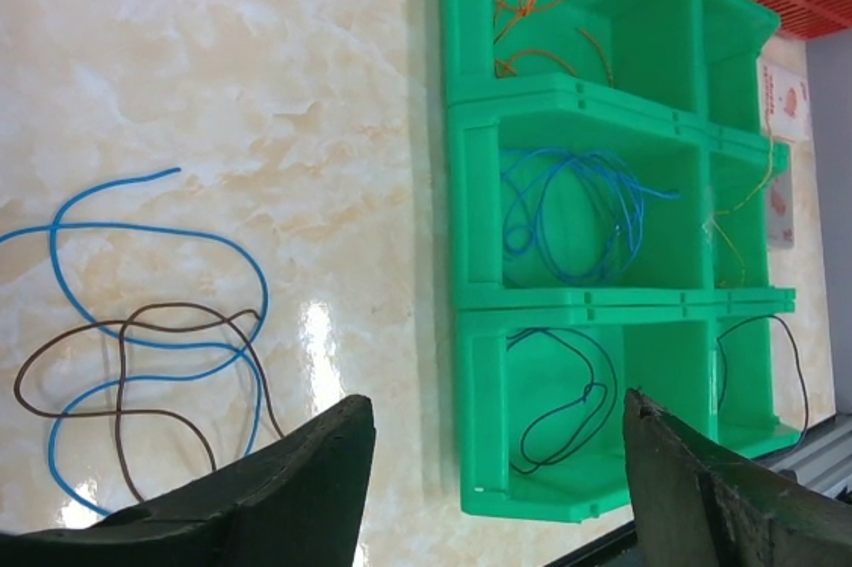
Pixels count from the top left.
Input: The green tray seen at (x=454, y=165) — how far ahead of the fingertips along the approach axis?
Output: 8.6 inches in the pointing direction.
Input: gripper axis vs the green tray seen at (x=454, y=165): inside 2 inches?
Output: No
